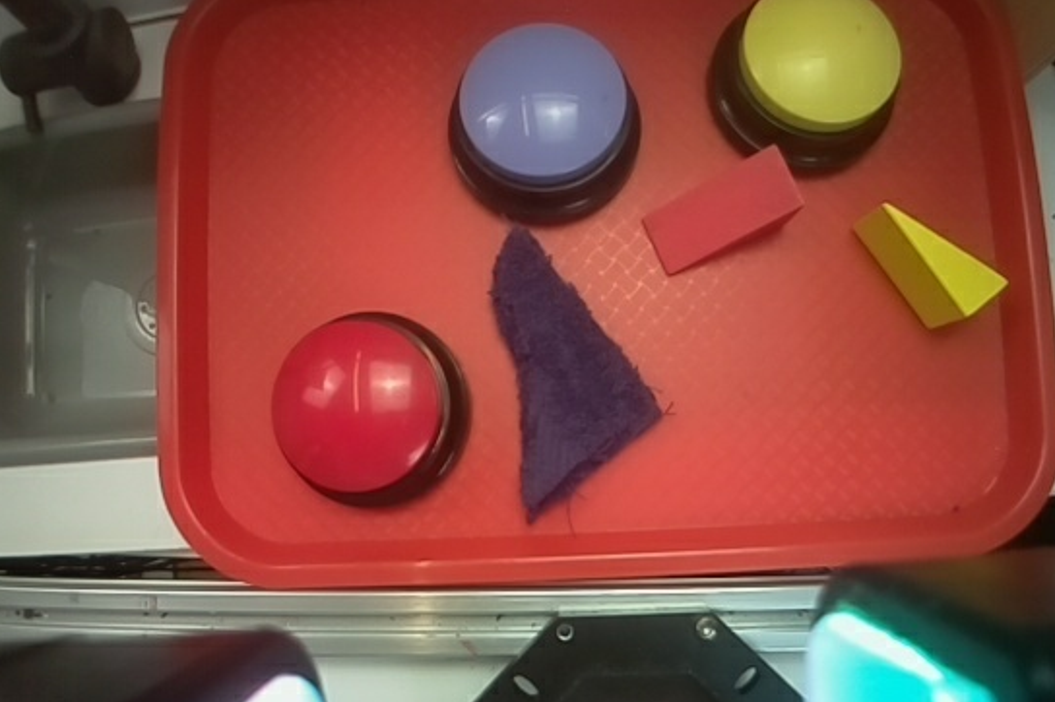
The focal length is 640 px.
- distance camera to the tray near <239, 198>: 292mm
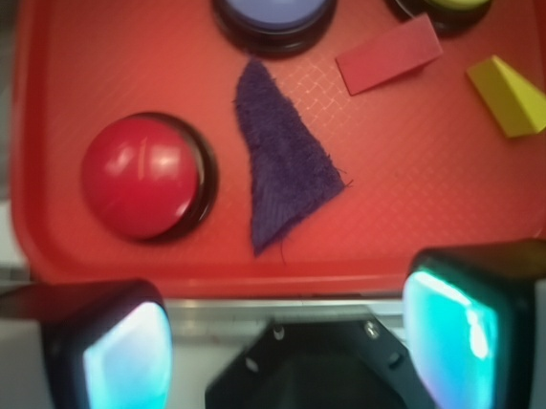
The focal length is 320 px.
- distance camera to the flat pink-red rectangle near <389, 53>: 211mm
